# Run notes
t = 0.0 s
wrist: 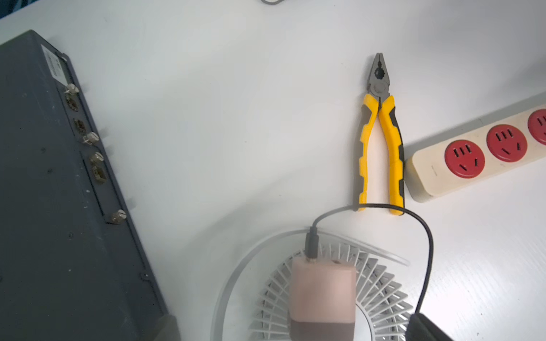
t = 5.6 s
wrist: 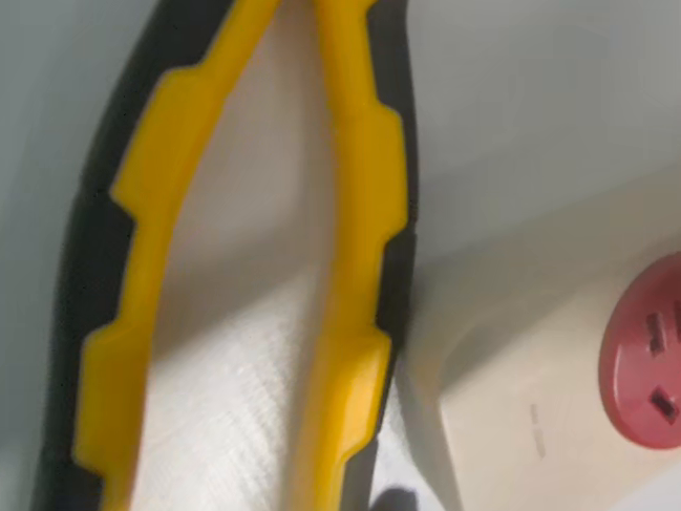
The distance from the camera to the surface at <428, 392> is twelve centimetres.
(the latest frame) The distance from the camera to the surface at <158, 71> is eleven centimetres.
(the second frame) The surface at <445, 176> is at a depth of fourteen centimetres.
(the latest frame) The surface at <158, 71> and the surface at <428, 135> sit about five centimetres from each other.
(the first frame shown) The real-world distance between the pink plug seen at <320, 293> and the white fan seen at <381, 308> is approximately six centimetres.
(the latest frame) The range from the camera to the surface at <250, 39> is eleven centimetres.
